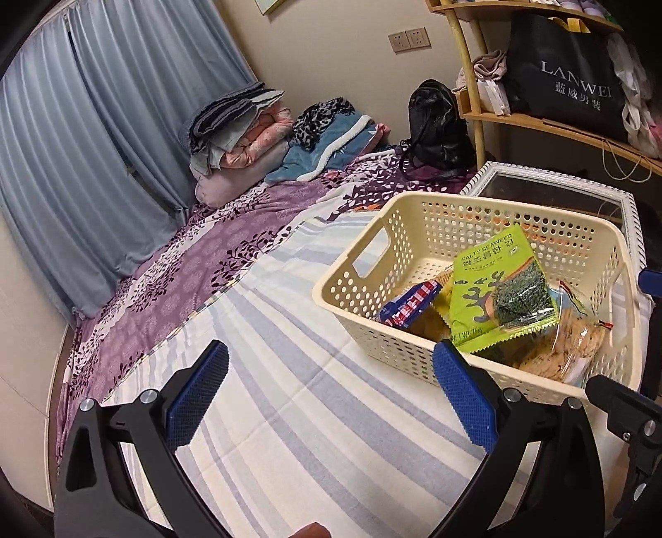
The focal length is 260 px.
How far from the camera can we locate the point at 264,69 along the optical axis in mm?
1253

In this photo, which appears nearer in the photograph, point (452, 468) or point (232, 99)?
point (452, 468)

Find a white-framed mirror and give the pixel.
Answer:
(559, 186)

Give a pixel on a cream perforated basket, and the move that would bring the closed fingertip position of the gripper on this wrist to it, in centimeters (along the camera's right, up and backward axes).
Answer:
[360,302], offset (3.6, 0.0, -14.8)

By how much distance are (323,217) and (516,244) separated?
629 mm

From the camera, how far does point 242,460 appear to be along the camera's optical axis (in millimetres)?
225

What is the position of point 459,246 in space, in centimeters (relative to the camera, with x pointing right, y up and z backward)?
(16.9, 3.3, -29.7)

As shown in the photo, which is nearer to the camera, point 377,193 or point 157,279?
point 377,193

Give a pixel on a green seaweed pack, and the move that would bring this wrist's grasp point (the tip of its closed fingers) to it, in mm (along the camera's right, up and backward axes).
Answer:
(497,290), offset (126, 21, -29)

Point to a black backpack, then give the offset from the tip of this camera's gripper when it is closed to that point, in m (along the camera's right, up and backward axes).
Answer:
(439,124), offset (0.339, 0.483, -0.502)

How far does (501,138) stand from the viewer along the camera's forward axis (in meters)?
0.667

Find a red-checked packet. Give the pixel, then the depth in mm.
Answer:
[410, 304], 193 mm

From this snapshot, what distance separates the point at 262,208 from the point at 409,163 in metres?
0.601

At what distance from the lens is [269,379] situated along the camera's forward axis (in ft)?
1.003

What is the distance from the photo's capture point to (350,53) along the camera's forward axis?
839 mm

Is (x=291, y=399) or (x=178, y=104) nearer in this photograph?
(x=291, y=399)

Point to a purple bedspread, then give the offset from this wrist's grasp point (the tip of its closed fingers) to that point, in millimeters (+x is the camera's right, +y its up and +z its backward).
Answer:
(199,257), offset (-511, 91, -787)

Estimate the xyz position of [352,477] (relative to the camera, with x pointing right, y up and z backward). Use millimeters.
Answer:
(23, -191, -179)

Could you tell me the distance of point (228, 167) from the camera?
1130mm

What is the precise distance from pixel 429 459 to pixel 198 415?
200mm

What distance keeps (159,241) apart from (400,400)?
148.1cm

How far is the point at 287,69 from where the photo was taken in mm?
1147

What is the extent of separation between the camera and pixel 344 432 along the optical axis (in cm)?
21.9
